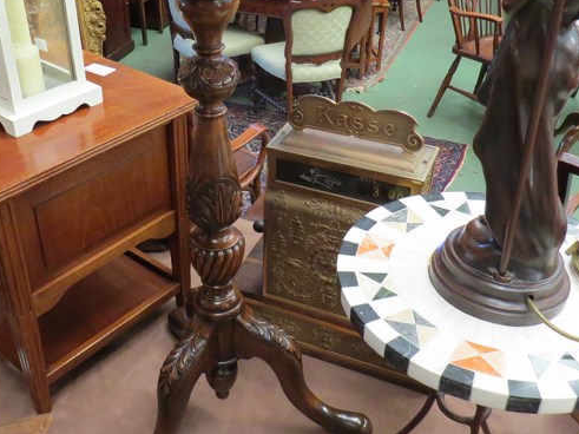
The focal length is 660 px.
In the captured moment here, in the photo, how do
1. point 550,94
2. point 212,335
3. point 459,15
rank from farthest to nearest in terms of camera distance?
point 459,15
point 212,335
point 550,94

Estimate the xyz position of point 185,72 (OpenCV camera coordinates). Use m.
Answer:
(-0.21, -0.30, 1.33)

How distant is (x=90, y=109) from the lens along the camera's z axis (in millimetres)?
1714

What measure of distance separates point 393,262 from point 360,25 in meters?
2.58

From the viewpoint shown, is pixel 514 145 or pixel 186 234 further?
pixel 186 234

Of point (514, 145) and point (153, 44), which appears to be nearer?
point (514, 145)

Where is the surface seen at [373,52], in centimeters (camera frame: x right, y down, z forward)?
(56, -112, 450)

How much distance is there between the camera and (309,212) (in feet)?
6.10

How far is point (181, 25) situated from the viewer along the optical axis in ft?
11.3

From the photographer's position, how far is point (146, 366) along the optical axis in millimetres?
2052

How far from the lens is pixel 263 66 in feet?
11.7

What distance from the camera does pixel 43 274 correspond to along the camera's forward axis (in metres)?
1.63

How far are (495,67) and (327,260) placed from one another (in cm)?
93

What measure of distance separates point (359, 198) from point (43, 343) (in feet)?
3.30

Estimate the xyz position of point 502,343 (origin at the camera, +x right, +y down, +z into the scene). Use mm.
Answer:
(347, 206, 1126)

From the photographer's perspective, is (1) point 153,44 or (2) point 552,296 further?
(1) point 153,44

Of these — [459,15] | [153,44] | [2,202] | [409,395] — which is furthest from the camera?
[153,44]

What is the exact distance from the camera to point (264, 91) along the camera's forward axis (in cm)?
403

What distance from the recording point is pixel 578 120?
3356mm

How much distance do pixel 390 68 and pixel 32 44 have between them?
3176mm

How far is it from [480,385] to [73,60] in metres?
1.23

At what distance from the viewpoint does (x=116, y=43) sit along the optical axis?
425 cm

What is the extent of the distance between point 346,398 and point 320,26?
1960 mm
